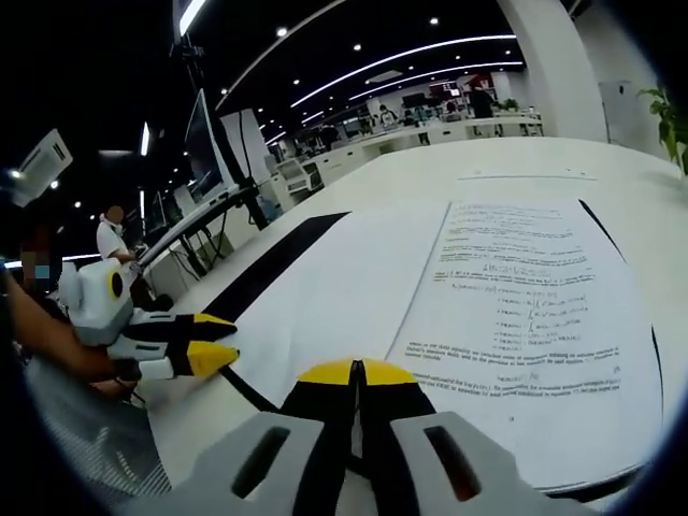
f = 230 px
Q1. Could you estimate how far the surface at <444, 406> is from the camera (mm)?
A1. 85 mm.

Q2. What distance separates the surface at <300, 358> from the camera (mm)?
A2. 146 mm from the camera.

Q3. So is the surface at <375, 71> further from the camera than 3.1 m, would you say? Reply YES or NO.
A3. YES

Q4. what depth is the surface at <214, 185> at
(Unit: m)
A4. 0.439 m from the camera.

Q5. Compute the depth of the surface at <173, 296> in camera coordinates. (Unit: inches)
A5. The camera is 50.5 in from the surface at <173, 296>.

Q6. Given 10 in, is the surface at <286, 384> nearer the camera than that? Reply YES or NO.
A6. YES

